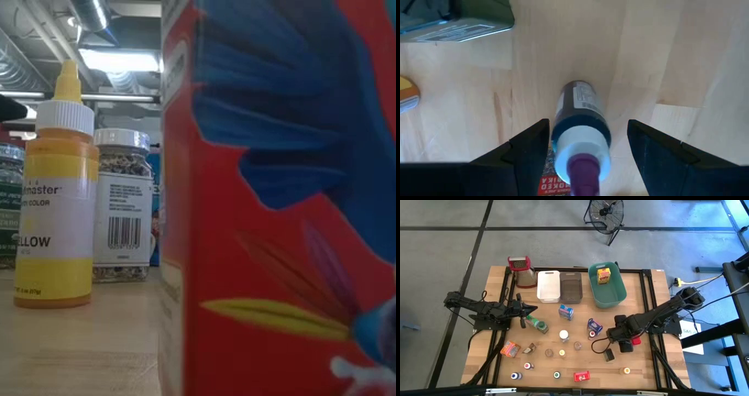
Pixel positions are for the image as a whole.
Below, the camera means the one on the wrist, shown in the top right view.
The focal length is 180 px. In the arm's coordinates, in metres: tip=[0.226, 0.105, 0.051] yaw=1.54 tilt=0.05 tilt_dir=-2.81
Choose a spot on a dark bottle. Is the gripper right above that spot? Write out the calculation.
Dark bottle: pixel (577, 106)
Where the gripper would land: (591, 127)
Offset right in the image: about -0.008 m
Offset up in the image: about 0.014 m
Image right, in the arm's axes = (cos(yaw), sin(yaw)) = (cos(1.54), sin(1.54)) = (0.031, 1.000)
Image up, in the arm's axes = (-sin(yaw), cos(yaw)) = (-1.000, 0.031)
Move = offset right * image right + offset up * image up = -0.008 * (0.031, 1.000) + 0.014 * (-1.000, 0.031) = (-0.014, -0.008) m
Target = tip + move = (0.226, 0.105) + (-0.014, -0.008) = (0.212, 0.097) m
Distance to move = sqrt((-0.014)^2 + (-0.008)^2) = 0.016 m
Lined up (within 0.02 m)? 0.016 < 0.02, so yes
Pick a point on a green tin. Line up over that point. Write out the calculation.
Green tin: pixel (455, 22)
Where the gripper would land: (591, 127)
Offset right in the image: about -0.068 m
Offset up in the image: about 0.059 m
Image right, in the arm's axes = (cos(yaw), sin(yaw)) = (cos(1.54), sin(1.54)) = (0.031, 1.000)
Image up, in the arm's axes = (-sin(yaw), cos(yaw)) = (-1.000, 0.031)
Move = offset right * image right + offset up * image up = -0.068 * (0.031, 1.000) + 0.059 * (-1.000, 0.031) = (-0.061, -0.066) m
Target = tip + move = (0.226, 0.105) + (-0.061, -0.066) = (0.165, 0.039) m
Distance to move = sqrt((-0.061)^2 + (-0.066)^2) = 0.090 m
Lined up before moving (within 0.02 m)? 0.090 >= 0.02, so no
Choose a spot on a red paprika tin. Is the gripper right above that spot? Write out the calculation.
Red paprika tin: pixel (550, 182)
Where the gripper would land: (591, 127)
Offset right in the image: about -0.030 m
Offset up in the image: about -0.061 m
Image right, in the arm's axes = (cos(yaw), sin(yaw)) = (cos(1.54), sin(1.54)) = (0.031, 1.000)
Image up, in the arm's axes = (-sin(yaw), cos(yaw)) = (-1.000, 0.031)
Move = offset right * image right + offset up * image up = -0.030 * (0.031, 1.000) + (-0.061) * (-1.000, 0.031) = (0.060, -0.032) m
Target = tip + move = (0.226, 0.105) + (0.060, -0.032) = (0.286, 0.073) m
Distance to move = sqrt(0.060^2 + (-0.032)^2) = 0.068 m
Lined up (within 0.02 m)? 0.068 >= 0.02, so no
